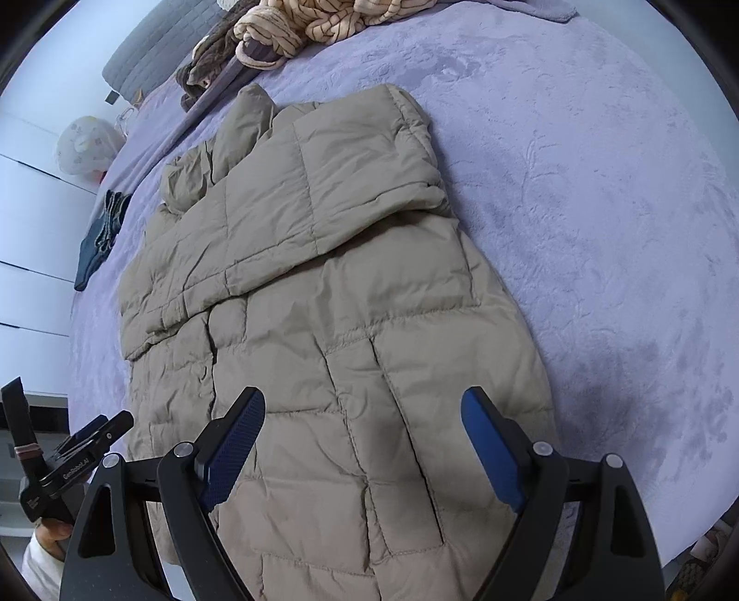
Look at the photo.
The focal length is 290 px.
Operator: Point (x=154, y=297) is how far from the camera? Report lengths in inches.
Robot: 12.5 in
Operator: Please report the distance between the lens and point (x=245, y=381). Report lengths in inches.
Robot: 8.4 in
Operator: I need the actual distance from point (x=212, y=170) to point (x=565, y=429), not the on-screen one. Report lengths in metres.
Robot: 0.454 m
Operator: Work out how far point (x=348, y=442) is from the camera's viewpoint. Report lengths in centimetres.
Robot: 16.7 cm
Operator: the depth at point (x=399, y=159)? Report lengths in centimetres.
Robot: 18.2 cm
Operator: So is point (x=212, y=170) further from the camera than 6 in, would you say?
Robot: yes
